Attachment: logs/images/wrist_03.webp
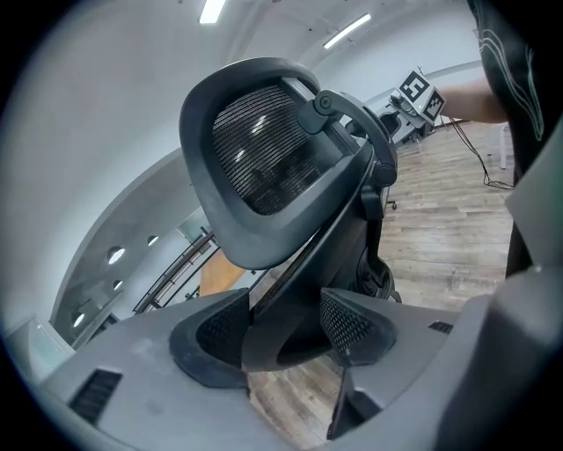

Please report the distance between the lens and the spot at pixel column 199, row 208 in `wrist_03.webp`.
6.61 meters

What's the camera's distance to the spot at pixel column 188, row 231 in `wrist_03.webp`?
6.78 meters

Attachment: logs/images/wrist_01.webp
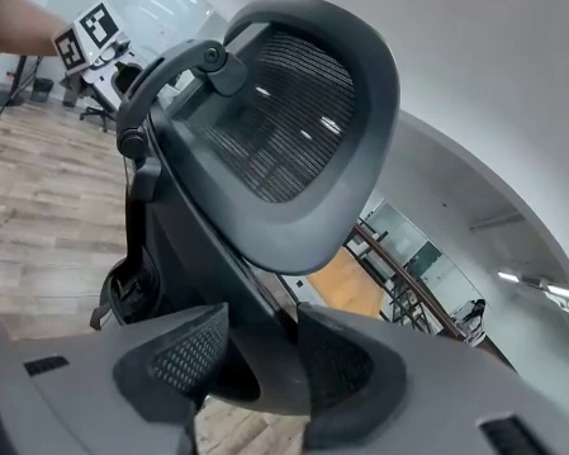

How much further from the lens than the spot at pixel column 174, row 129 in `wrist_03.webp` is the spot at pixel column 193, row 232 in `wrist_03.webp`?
5.54 meters

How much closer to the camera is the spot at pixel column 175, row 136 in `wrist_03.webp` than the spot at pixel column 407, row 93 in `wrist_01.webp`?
0.22 meters

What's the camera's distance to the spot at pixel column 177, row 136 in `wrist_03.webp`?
1.32 meters

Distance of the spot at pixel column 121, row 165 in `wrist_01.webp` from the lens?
1.59 meters

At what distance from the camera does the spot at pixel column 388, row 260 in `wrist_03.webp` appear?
1.00 meters

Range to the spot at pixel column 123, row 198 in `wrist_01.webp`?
1.36 meters

